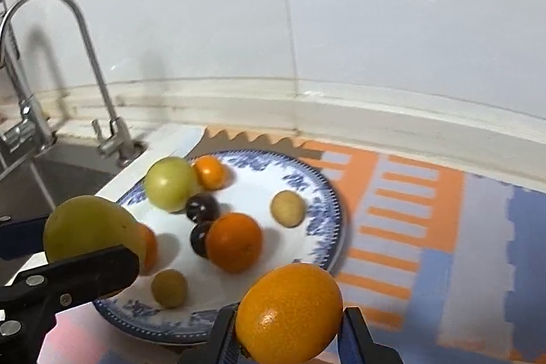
Question: Width of the smaller orange at <233, 238> please.
Answer: ~1.5 inches

Question: To pick up the large yellow fruit at <288, 315>, how wide is it across?
Answer: ~1.4 inches

Question: Measure the large yellow fruit at <288, 315> to the smaller orange at <233, 238>, straight line.
Answer: ~5.6 inches

Question: Compute the depth of the blue-patterned plate in camera coordinates.
Answer: ~13.2 inches

Question: How far into the scene is the large yellow fruit at <288, 315>, counting from the camera?
Answer: ~4.0 inches

